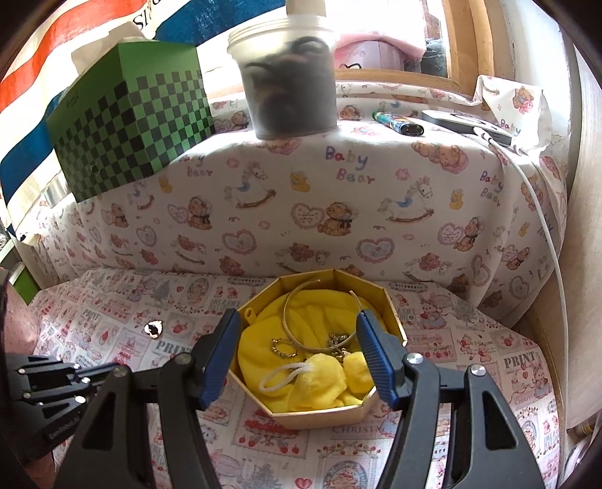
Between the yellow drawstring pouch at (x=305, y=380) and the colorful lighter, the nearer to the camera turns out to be the yellow drawstring pouch.
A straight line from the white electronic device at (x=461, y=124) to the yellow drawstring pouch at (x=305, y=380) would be 237 mm long.
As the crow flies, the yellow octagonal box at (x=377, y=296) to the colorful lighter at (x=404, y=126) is 136 mm.
